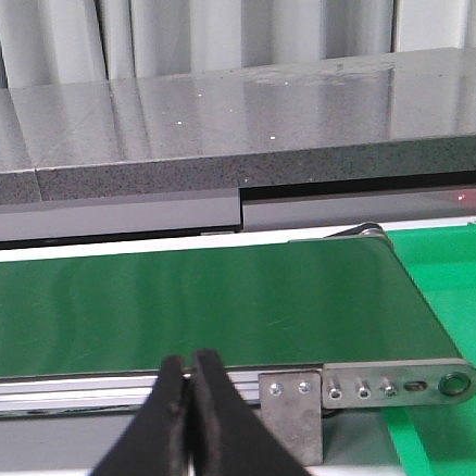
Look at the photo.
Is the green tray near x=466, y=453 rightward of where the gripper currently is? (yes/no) yes
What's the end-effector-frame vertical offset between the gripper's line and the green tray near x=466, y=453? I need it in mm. 151 mm down
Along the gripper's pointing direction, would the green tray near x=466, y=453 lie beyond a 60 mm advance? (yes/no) yes
